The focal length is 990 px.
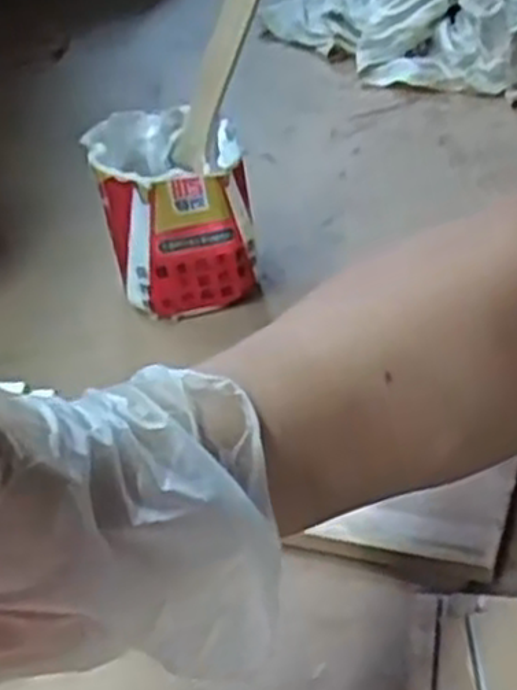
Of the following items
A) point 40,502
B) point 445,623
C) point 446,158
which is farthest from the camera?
point 446,158

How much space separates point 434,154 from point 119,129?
20.0 cm

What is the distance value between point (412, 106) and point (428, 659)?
410mm

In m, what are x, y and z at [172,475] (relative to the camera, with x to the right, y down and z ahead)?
(-0.019, 0.031, 0.234)

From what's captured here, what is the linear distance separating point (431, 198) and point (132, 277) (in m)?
0.181

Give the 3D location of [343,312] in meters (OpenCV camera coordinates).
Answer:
(0.026, -0.010, 0.299)

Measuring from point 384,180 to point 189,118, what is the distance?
14.0 centimetres

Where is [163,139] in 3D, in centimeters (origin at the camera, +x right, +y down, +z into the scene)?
(-4.3, -9.8, 49.4)

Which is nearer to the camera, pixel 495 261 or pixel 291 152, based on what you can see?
pixel 495 261

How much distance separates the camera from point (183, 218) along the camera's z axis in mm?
456

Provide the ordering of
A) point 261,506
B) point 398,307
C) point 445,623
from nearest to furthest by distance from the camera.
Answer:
point 261,506
point 398,307
point 445,623

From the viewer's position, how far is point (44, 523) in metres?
0.204

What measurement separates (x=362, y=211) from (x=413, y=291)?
0.262m

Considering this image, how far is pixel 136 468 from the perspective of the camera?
0.762 feet

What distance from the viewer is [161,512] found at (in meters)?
0.229

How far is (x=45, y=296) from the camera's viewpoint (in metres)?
0.519

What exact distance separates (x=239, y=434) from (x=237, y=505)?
2.2 centimetres

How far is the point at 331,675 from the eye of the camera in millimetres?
330

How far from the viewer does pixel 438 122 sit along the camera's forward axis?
2.041 feet

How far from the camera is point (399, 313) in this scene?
0.960 feet

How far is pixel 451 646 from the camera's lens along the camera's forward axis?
32.1 cm

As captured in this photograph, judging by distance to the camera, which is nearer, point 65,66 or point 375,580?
point 375,580

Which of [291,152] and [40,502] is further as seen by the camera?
[291,152]
